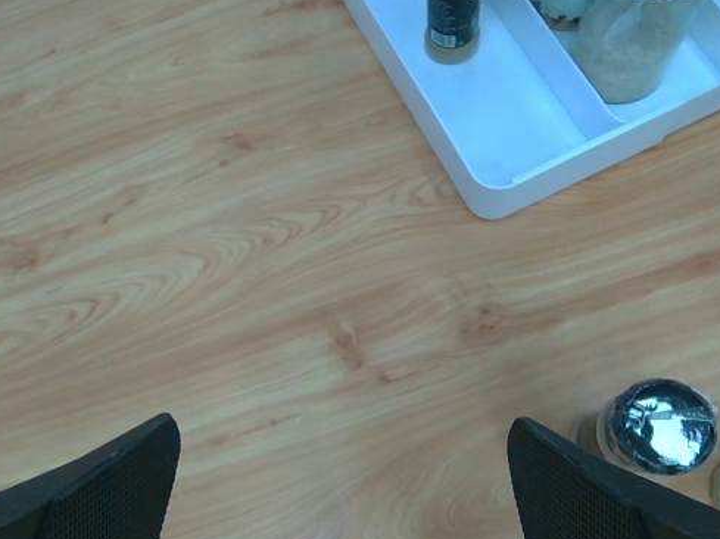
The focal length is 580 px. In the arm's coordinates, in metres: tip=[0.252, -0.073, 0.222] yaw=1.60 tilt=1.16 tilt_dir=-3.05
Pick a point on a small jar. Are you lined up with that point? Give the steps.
Small jar: at (629, 39)
Spot straight below the gripper: (398, 486)
Gap right in the image ≈ 0.147 m
Gap up in the image ≈ 0.253 m
Image right, in the arm's axes = (cos(yaw), sin(yaw)) = (cos(1.60), sin(1.60)) = (-0.029, 1.000)
Image up, in the arm's axes = (-sin(yaw), cos(yaw)) = (-1.000, -0.029)
Move = gap right × image right + gap up × image up = 0.147 × (-0.029, 1.000) + 0.253 × (-1.000, -0.029) = (-0.257, 0.140) m
Target = tip + move = (0.252, -0.073) + (-0.257, 0.140) = (-0.005, 0.067) m
Distance to move = √((-0.257)² + 0.140²) = 0.293 m
Lined up (within 0.02 m)? 0.293 ≥ 0.02, so no
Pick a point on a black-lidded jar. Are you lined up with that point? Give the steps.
Black-lidded jar: at (446, 52)
Spot straight below the gripper: (398, 486)
Gap right in the image ≈ 0.043 m
Gap up in the image ≈ 0.301 m
Image right, in the arm's axes = (cos(yaw), sin(yaw)) = (cos(1.60), sin(1.60)) = (-0.029, 1.000)
Image up, in the arm's axes = (-sin(yaw), cos(yaw)) = (-1.000, -0.029)
Move = gap right × image right + gap up × image up = 0.043 × (-0.029, 1.000) + 0.301 × (-1.000, -0.029) = (-0.302, 0.034) m
Target = tip + move = (0.252, -0.073) + (-0.302, 0.034) = (-0.050, -0.039) m
Distance to move = √((-0.302)² + 0.034²) = 0.304 m
Lined up (within 0.02 m)? 0.304 ≥ 0.02, so no
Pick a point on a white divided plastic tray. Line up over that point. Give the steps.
White divided plastic tray: at (519, 127)
Spot straight below the gripper: (398, 486)
Gap right in the image ≈ 0.090 m
Gap up in the image ≈ 0.241 m
Image right, in the arm's axes = (cos(yaw), sin(yaw)) = (cos(1.60), sin(1.60)) = (-0.029, 1.000)
Image up, in the arm's axes = (-sin(yaw), cos(yaw)) = (-1.000, -0.029)
Move = gap right × image right + gap up × image up = 0.090 × (-0.029, 1.000) + 0.241 × (-1.000, -0.029) = (-0.244, 0.083) m
Target = tip + move = (0.252, -0.073) + (-0.244, 0.083) = (0.008, 0.010) m
Distance to move = √((-0.244)² + 0.083²) = 0.258 m
Lined up already (within 0.02 m)? 0.258 ≥ 0.02, so no
